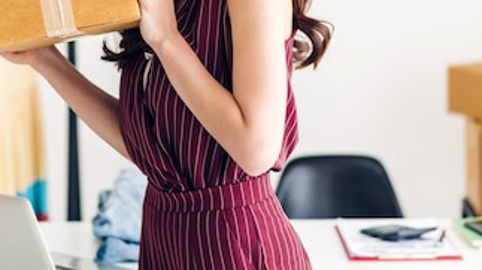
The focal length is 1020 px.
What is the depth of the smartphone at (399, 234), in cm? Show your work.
Opposite edges: (360, 230), (436, 230)
True size parallel to the image plane ≈ 18.3 cm
Apparent size = 436 - 360 = 76 px
Depth = focal length × true size / apparent size = 1020 × 18.3 / 76 = 245.6 cm
